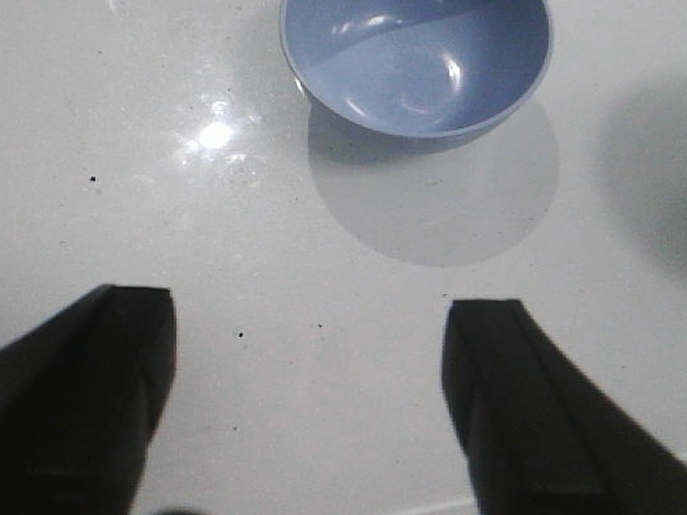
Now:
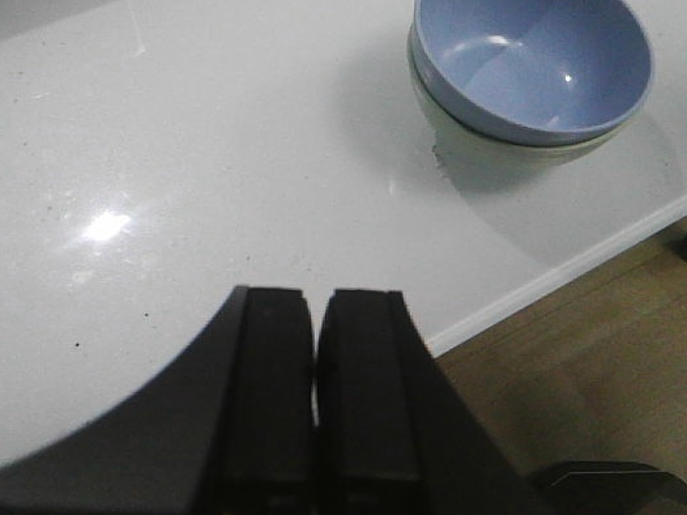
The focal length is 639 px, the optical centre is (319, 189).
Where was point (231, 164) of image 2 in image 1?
[446, 176]
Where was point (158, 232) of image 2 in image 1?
[350, 232]
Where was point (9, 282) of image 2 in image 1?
[185, 241]
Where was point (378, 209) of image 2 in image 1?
[609, 283]
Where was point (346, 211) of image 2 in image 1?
[571, 273]
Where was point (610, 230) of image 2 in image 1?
out of view
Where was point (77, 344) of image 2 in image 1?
[241, 333]
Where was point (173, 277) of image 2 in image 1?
[356, 290]
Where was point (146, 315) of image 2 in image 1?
[320, 325]
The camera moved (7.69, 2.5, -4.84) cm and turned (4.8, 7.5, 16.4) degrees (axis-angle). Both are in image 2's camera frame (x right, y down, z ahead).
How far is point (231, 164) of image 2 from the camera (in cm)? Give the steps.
In image 1: (446, 176)
Lens distortion: small
With the camera's turn undone = (446, 176) rotated by (-4.8, -7.5, -16.4) degrees = (361, 206)
Disparity in x = 361 - 231 = 130 px
Pixels from centre = 361 - 319 = 42 px
Depth = (focal length · move right - pixels from centre · move ahead) / disparity = (639 · 7.69 - 42 · (-4.84)) / 130 = (4913.91 - (-203.28)) / 130 = 5117.19 / 130 = 39.4 cm
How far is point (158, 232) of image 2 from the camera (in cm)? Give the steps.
In image 1: (350, 232)
Lens distortion: small
With the camera's turn undone = (350, 232) rotated by (-4.8, -7.5, -16.4) degrees = (286, 287)
Disparity in x = 286 - 158 = 128 px
Pixels from centre = 286 - 319 = -33 px
Depth = (focal length · move right - pixels from centre · move ahead) / disparity = (639 · 7.69 - (-33) · (-4.84)) / 128 = (4913.91 - 159.72) / 128 = 4754.19 / 128 = 37.1 cm
